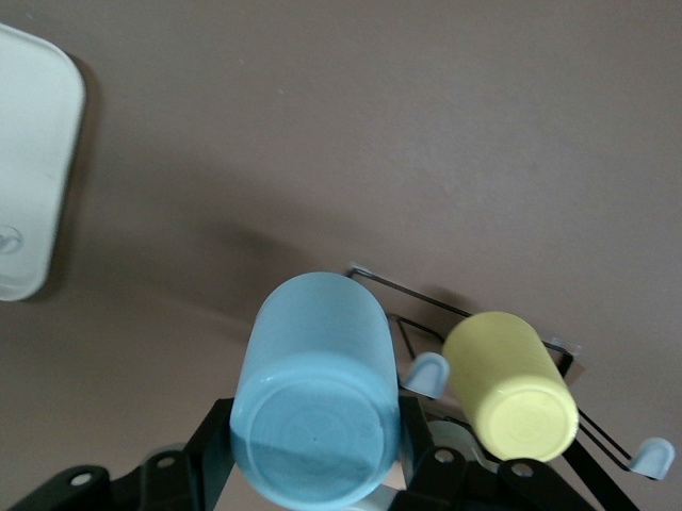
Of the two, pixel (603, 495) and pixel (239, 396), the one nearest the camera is pixel (239, 396).
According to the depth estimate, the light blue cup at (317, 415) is 5.4 in from the camera.
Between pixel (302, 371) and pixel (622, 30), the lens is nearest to pixel (302, 371).
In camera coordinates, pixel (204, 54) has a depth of 13.1 in.
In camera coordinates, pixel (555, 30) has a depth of 13.3 in.
